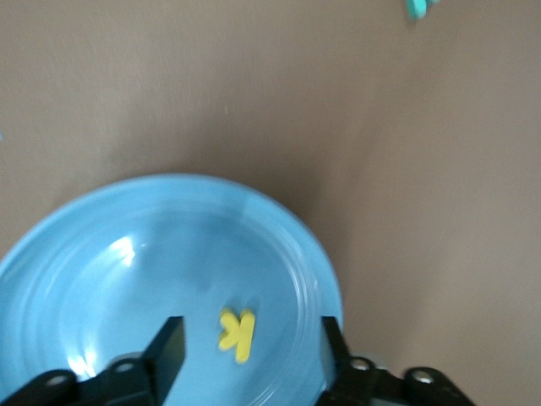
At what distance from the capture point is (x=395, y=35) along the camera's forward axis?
0.21m

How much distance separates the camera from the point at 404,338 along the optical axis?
0.834 feet

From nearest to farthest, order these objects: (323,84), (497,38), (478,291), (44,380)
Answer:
(44,380) → (323,84) → (497,38) → (478,291)

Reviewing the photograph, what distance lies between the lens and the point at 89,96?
0.574 ft

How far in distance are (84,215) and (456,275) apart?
0.863 ft

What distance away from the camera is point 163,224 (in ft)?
0.61

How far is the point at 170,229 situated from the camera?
190 mm

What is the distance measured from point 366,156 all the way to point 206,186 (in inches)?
4.42

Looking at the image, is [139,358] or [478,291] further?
[478,291]

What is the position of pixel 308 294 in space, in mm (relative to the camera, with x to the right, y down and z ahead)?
(23, 57, 211)

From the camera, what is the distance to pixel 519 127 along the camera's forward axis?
9.92 inches

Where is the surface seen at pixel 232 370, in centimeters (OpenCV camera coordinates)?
(-2.7, 10.7, 21.2)

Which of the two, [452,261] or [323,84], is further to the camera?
[452,261]

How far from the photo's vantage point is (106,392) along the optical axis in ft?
0.32

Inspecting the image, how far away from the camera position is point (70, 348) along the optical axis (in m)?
0.19

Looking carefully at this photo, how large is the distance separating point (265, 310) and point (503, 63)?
0.810 feet

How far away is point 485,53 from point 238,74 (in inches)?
7.14
